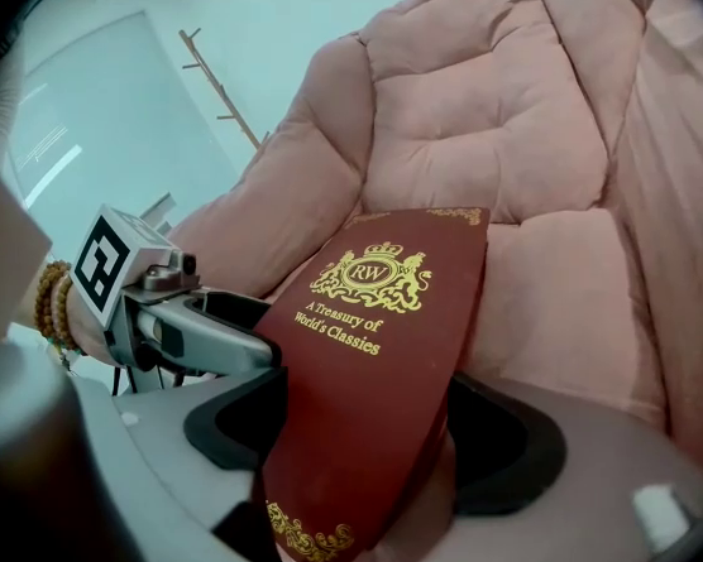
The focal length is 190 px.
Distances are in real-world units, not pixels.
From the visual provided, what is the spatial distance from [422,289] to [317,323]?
65 millimetres

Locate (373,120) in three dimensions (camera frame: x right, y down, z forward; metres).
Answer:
(0.037, -0.308, 0.300)

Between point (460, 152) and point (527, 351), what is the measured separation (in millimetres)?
260

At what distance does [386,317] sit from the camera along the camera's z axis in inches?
3.93

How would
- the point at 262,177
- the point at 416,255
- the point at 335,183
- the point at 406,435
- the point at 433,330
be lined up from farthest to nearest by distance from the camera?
the point at 335,183 > the point at 262,177 > the point at 416,255 > the point at 433,330 > the point at 406,435

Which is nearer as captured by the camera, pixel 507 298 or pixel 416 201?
pixel 507 298

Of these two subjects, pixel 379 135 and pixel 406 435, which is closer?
pixel 406 435

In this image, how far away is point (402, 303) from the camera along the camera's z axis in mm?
101

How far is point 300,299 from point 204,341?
0.219ft

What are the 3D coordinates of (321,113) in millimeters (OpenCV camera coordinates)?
(-62, -315, 291)

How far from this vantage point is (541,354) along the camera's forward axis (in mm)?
66

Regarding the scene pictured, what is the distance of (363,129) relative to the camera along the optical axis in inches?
11.88

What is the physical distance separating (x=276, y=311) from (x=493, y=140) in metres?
0.31

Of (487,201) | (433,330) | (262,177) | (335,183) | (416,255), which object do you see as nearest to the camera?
(433,330)

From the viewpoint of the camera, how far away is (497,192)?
17.5cm

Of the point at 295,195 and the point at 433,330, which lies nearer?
the point at 433,330

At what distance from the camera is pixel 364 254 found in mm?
132

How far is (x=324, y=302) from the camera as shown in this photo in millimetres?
124

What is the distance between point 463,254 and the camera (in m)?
0.10

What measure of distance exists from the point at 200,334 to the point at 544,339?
188 mm

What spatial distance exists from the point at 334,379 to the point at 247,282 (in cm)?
20.4

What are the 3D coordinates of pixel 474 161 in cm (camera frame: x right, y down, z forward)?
(15.5, -15.5, 19.1)

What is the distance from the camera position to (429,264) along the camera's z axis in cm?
10.7
